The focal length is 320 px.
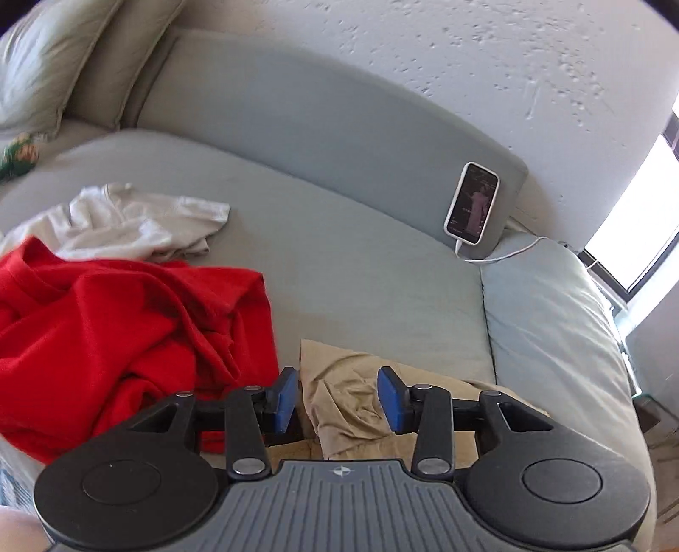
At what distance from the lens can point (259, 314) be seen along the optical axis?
0.914 feet

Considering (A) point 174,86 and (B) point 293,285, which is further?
(A) point 174,86

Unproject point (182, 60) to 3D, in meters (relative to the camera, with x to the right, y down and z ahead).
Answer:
(-0.372, -0.553, 0.504)

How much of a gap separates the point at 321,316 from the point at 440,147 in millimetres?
448

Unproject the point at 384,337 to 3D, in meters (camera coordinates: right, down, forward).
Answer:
(0.048, 0.044, 0.354)

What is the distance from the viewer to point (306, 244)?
41.9 cm

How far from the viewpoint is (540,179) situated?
0.656 metres

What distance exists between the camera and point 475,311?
0.479m

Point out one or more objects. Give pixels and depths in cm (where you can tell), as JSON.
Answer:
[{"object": "sofa backrest", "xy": [297, 123], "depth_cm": 55.5}, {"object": "phone", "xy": [471, 203], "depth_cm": 57.7}, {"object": "crumpled white garment", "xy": [136, 225], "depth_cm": 26.2}, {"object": "window", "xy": [636, 221]}, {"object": "crumpled red garment", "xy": [110, 336], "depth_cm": 12.8}]

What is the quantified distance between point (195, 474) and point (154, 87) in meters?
0.820

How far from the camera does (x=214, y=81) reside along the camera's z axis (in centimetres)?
52.4

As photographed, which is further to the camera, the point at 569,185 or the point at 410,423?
the point at 569,185

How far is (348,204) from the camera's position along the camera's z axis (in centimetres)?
55.3

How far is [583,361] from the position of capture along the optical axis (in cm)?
37.2

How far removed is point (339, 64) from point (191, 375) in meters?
0.643

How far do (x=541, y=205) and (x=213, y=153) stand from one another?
798mm

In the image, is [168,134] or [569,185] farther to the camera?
[569,185]

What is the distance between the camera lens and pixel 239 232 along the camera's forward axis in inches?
15.05
